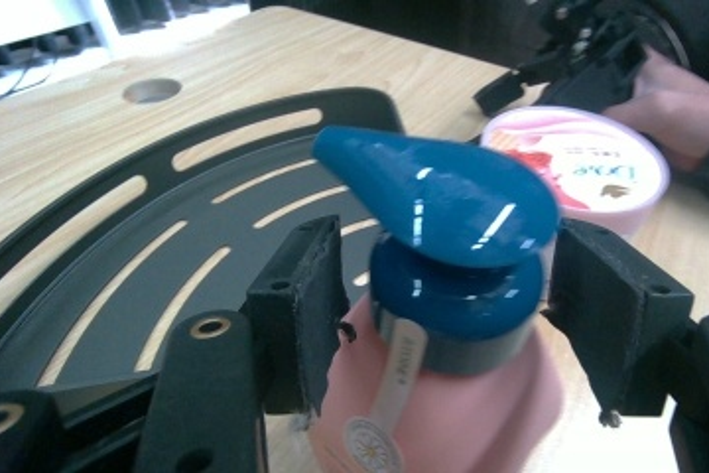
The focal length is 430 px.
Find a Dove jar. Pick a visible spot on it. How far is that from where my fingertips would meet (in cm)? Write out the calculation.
Where the fingertips would meet: pixel (446, 265), depth ≈ 11.4 cm
Dove jar: pixel (601, 168), depth ≈ 21.9 cm
Forward = object depth − fingertip depth = 21.9 − 11.4 = 10.5 cm
Right of the fingertips ≈ 8.9 cm
Down from the fingertips ≈ -4.2 cm
Straight-line distance = √(forward² + right² + down²) = √(10.5² + 8.9² + (-4.2)²) = 14.4 cm
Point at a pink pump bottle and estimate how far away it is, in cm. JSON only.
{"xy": [459, 341], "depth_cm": 8.3}
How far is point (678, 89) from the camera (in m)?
0.281
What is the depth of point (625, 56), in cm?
27.6
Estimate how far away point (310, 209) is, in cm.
28.6
